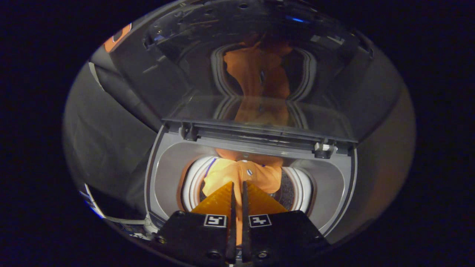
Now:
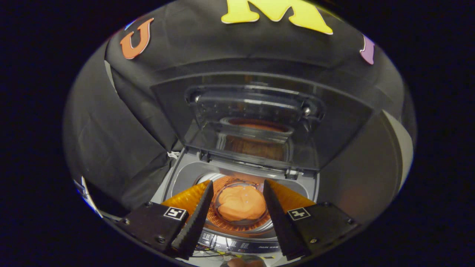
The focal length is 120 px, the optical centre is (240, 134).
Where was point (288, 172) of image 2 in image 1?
[318, 147]
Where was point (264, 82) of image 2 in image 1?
moved
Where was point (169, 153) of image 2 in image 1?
hidden
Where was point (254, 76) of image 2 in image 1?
moved
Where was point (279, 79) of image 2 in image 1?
moved
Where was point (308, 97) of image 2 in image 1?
moved
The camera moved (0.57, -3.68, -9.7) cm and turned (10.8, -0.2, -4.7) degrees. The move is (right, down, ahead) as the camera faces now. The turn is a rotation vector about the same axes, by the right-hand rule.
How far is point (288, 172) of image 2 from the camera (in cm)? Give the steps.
Match in image 1: (318, 147)
Lens distortion: too large to triangulate
Estimated depth ≈ 22.9 cm
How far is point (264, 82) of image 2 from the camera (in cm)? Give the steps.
Match in image 1: it moved, so can't triangulate
Estimated depth ≈ 11.4 cm
